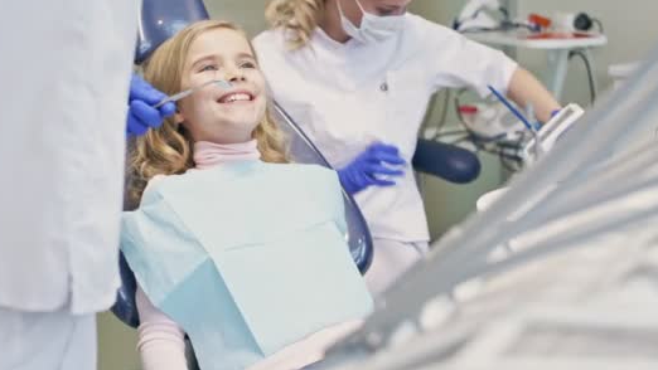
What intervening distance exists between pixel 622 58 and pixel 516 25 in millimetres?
350

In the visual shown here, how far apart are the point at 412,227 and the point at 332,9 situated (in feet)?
1.72

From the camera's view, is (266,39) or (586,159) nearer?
(586,159)

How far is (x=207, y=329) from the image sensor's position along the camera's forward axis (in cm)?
140

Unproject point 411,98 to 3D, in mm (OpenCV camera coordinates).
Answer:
(190, -198, 2118)

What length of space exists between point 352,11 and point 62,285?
45.9 inches

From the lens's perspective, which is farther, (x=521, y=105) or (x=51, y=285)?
(x=521, y=105)

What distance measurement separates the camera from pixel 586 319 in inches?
15.2

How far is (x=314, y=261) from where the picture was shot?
4.85ft

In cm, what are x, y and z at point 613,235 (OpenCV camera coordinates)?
(17, 3, 54)

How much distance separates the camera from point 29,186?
3.31 feet

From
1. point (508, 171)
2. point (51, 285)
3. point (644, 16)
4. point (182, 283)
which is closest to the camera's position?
point (51, 285)

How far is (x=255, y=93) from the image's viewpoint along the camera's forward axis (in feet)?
5.24

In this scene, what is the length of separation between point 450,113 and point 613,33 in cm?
73

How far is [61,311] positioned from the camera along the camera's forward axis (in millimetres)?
1094

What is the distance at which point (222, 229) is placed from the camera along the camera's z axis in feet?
4.77

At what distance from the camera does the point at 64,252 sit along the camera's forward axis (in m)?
1.02

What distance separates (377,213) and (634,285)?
1638 mm

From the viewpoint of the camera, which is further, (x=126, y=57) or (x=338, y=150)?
(x=338, y=150)

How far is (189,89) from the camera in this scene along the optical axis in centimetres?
156

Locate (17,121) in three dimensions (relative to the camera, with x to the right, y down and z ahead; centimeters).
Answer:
(-34, -7, 101)

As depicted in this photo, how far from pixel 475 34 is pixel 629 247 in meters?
2.33

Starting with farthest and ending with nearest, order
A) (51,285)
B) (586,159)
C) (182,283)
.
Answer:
1. (182,283)
2. (51,285)
3. (586,159)
